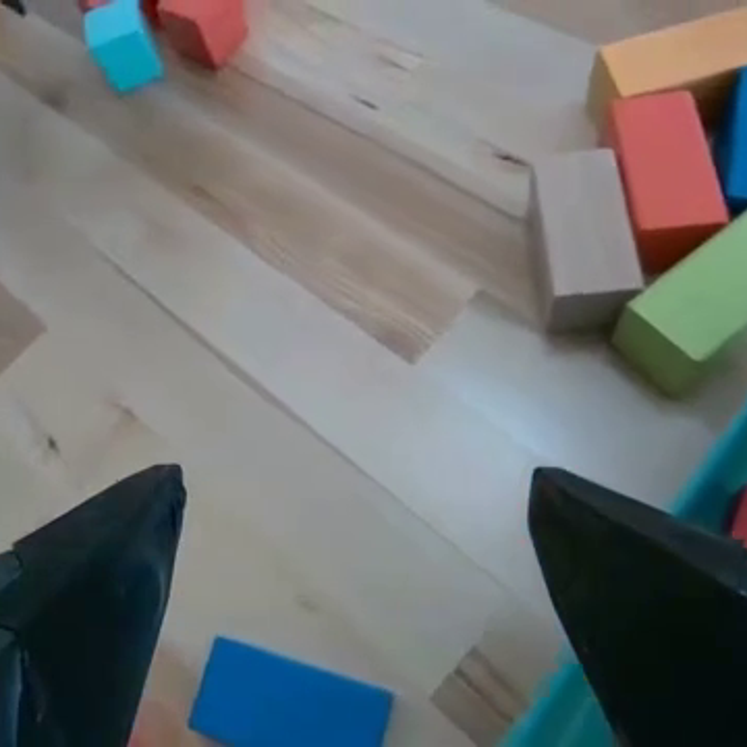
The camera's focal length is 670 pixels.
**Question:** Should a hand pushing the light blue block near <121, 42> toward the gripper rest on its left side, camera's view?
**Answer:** Yes

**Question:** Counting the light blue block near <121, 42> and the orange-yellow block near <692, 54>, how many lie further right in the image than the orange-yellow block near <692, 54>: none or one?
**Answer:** None

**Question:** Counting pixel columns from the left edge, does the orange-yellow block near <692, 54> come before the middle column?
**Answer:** No

